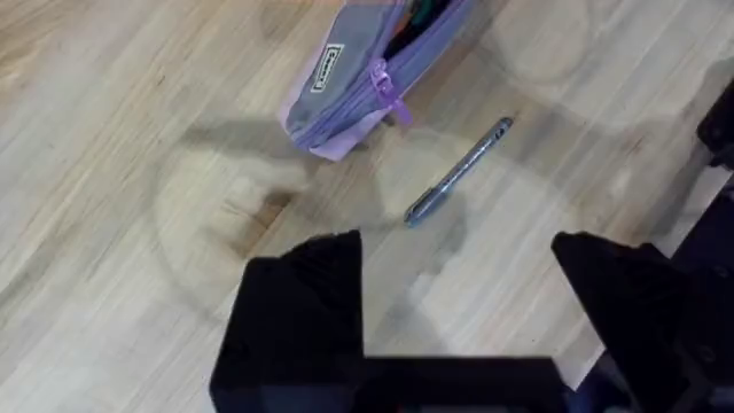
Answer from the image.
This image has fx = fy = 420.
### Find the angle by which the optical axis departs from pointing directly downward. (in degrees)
roughly 11°

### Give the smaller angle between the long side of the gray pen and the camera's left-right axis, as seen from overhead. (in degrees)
roughly 43°

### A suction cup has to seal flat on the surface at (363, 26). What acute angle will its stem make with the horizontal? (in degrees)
roughly 30°

